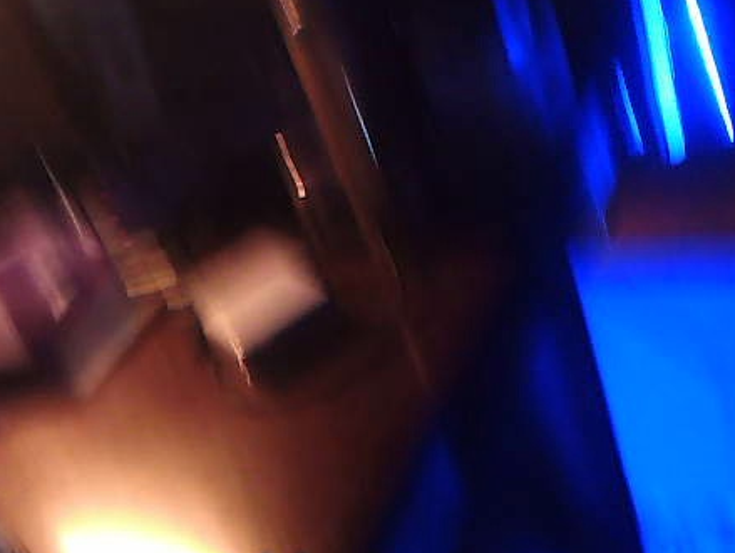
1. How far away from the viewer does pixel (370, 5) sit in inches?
~23 in.
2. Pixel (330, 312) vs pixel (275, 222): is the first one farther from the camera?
No.
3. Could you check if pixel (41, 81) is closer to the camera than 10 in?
No.
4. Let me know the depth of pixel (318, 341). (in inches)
~20 in.
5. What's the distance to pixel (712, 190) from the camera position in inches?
~17 in.
